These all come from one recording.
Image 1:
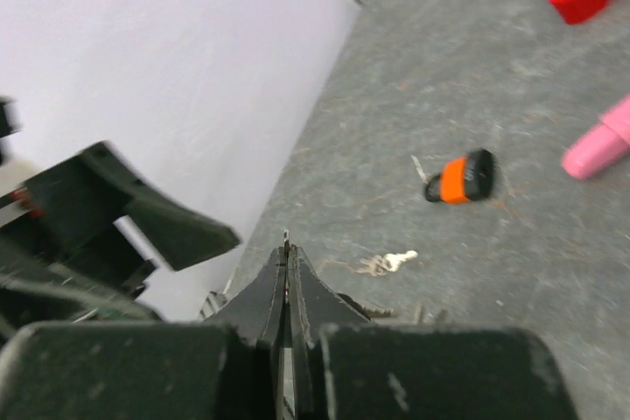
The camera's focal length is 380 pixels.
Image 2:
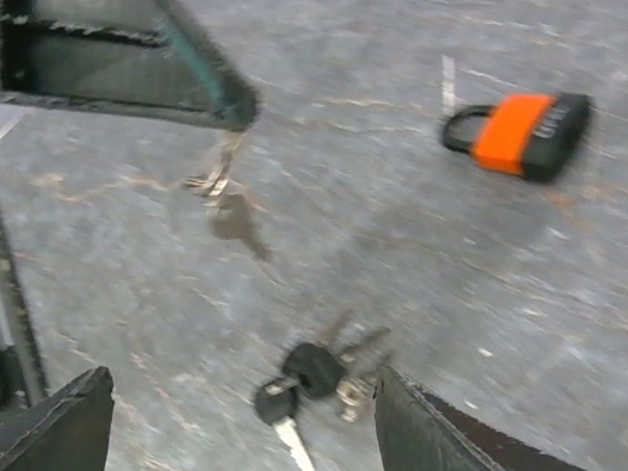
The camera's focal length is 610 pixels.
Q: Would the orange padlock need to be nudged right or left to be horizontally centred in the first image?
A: Left.
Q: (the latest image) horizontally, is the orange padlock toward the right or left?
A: Right.
